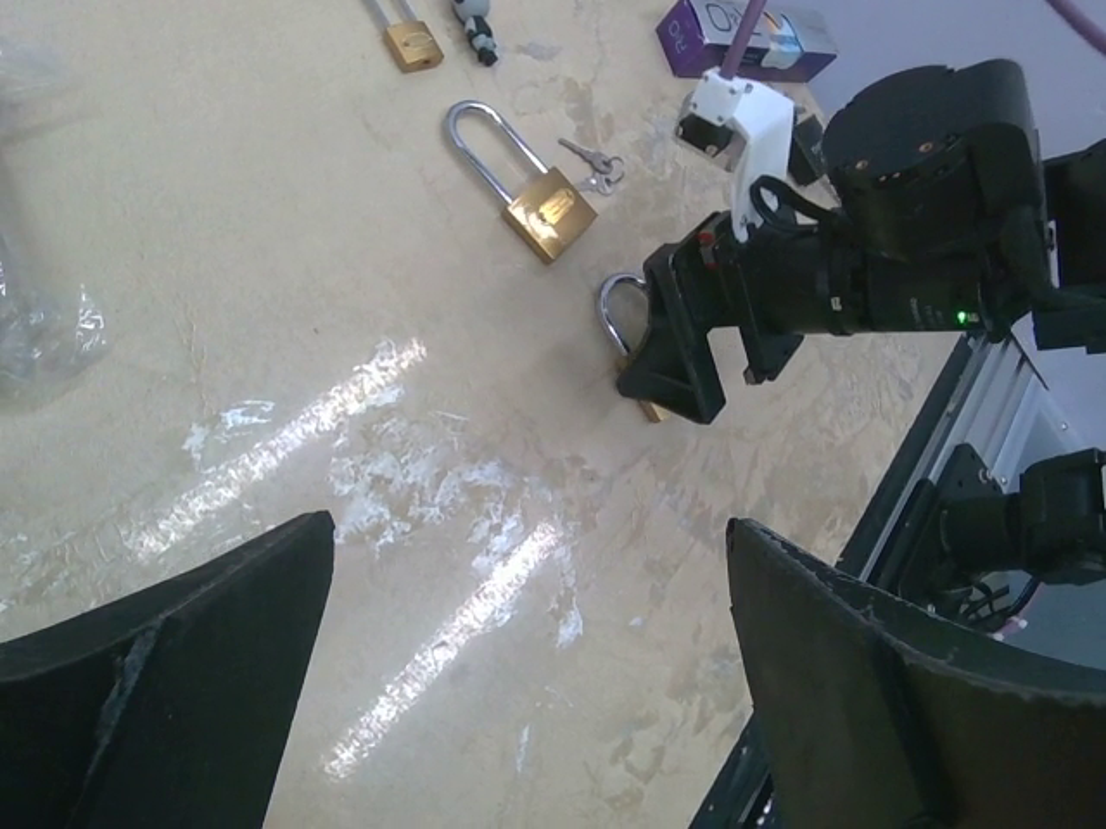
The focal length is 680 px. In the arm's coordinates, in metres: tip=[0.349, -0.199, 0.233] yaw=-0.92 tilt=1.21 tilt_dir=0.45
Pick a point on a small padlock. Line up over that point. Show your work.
Small padlock: pixel (550, 215)
Spot straight below the gripper: (336, 591)
Gap right in the image ≈ 0.109 m
Gap up in the image ≈ 0.242 m
Image right, in the arm's axes = (cos(yaw), sin(yaw)) = (cos(-0.92), sin(-0.92)) = (0.606, -0.796)
Image up, in the arm's axes = (-sin(yaw), cos(yaw)) = (0.796, 0.606)
Move = gap right * image right + gap up * image up = 0.109 * (0.606, -0.796) + 0.242 * (0.796, 0.606) = (0.259, 0.060) m
Goal = tip + move = (0.349, -0.199) + (0.259, 0.060) = (0.608, -0.139) m
Length of the move = sqrt(0.259^2 + 0.060^2) = 0.266 m
Already lined up (within 0.02 m)? 0.266 >= 0.02, so no
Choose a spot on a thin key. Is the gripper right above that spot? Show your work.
Thin key: pixel (600, 163)
Spot straight below the gripper: (336, 591)
Gap right in the image ≈ 0.156 m
Gap up in the image ≈ 0.309 m
Image right, in the arm's axes = (cos(yaw), sin(yaw)) = (cos(-0.92), sin(-0.92)) = (0.606, -0.796)
Image up, in the arm's axes = (-sin(yaw), cos(yaw)) = (0.796, 0.606)
Move = gap right * image right + gap up * image up = 0.156 * (0.606, -0.796) + 0.309 * (0.796, 0.606) = (0.341, 0.063) m
Goal = tip + move = (0.349, -0.199) + (0.341, 0.063) = (0.690, -0.136) m
Length of the move = sqrt(0.341^2 + 0.063^2) = 0.347 m
Lined up (within 0.02 m)? 0.347 >= 0.02, so no
